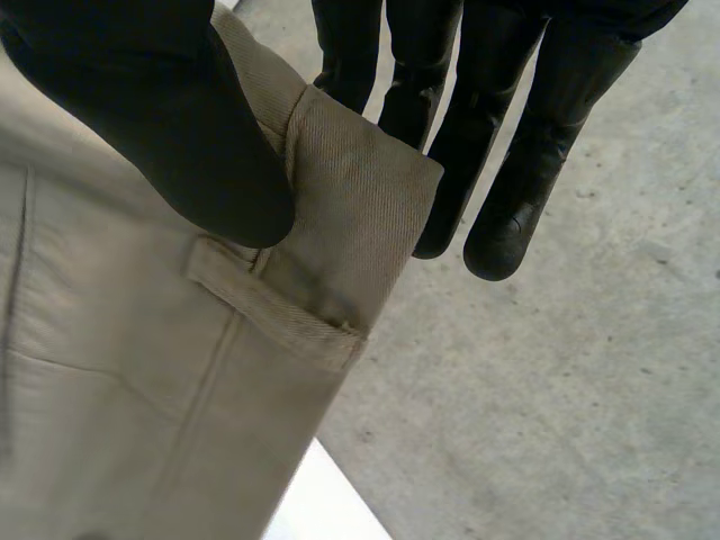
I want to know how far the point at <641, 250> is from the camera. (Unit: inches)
23 inches or so.
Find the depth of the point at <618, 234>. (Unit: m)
Maybe 0.61 meters.
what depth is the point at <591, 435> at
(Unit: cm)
I'd say 60 centimeters.
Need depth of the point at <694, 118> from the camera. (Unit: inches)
About 23 inches from the camera.
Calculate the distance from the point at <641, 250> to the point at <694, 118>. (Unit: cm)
Around 19 centimeters.
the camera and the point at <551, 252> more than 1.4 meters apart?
No
